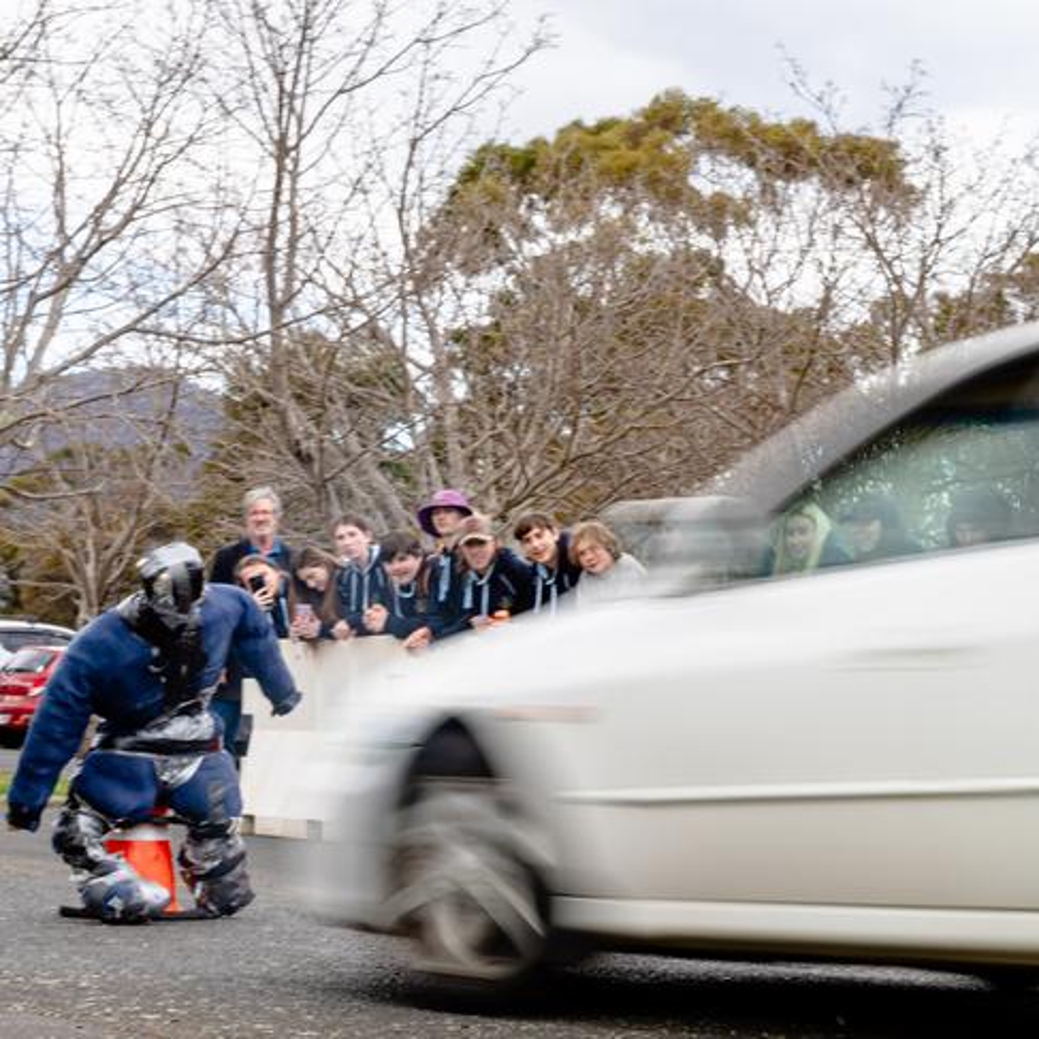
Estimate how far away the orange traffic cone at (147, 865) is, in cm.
875.0
